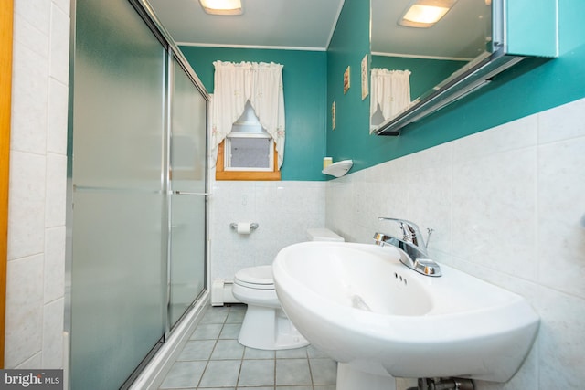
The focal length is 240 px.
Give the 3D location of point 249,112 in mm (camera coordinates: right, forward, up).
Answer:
(-415, 2309, 786)

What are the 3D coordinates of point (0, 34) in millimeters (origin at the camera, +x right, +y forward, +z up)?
(-616, 509, 339)

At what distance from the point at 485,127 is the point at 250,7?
1940 millimetres

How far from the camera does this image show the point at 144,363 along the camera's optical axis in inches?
45.3

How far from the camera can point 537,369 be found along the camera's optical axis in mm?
434

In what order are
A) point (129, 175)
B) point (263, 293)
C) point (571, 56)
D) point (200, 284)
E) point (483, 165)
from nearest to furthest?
point (571, 56) → point (483, 165) → point (129, 175) → point (263, 293) → point (200, 284)

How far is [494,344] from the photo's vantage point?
14.7 inches

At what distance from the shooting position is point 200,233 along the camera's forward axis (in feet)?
6.73

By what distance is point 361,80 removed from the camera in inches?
54.2

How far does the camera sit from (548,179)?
1.38 ft

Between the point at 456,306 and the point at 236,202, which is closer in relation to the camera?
the point at 456,306

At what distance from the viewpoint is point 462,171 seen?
62 centimetres

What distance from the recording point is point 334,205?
6.36 feet

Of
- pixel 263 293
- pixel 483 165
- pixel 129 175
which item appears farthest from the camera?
pixel 263 293

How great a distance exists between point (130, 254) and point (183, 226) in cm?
63

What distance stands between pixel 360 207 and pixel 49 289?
4.07 feet

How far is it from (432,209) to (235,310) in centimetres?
186

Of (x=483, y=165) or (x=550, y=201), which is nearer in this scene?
(x=550, y=201)

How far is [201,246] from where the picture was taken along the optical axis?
2080 millimetres

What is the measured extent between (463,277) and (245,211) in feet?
6.08

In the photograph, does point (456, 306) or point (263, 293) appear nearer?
point (456, 306)

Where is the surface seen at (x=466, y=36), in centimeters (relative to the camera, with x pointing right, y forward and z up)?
(39, 54, 36)

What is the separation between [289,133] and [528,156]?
6.46 feet
